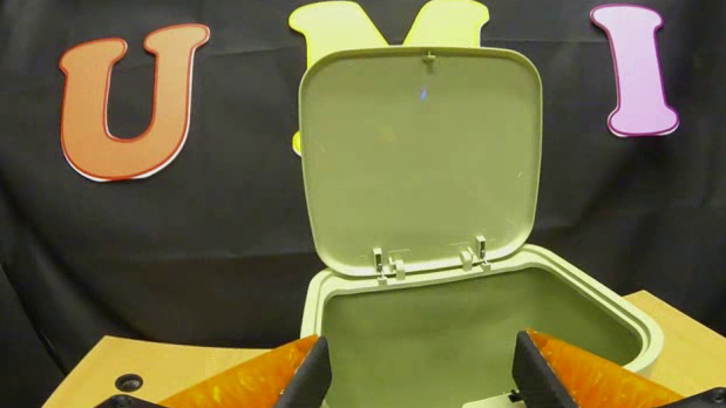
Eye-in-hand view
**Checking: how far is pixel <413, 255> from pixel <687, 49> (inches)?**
28

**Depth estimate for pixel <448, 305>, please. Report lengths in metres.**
0.28

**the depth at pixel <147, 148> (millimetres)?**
512

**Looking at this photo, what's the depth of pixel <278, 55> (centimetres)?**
53

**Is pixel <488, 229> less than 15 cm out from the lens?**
No.

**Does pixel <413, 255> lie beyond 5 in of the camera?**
Yes.

